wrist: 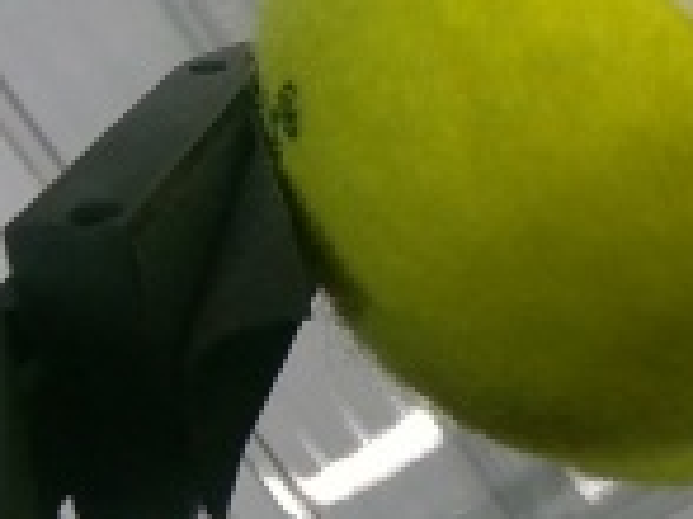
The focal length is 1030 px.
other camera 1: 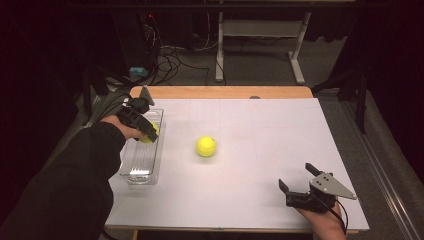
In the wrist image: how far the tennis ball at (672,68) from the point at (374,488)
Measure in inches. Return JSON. {"answer_in": 7.8}
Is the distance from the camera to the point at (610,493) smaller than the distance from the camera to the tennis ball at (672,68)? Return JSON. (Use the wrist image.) {"answer": false}
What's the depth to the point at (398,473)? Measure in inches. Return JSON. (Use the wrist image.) {"answer_in": 9.4}
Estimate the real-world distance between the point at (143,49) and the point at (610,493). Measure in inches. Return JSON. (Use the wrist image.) {"answer_in": 5.5}
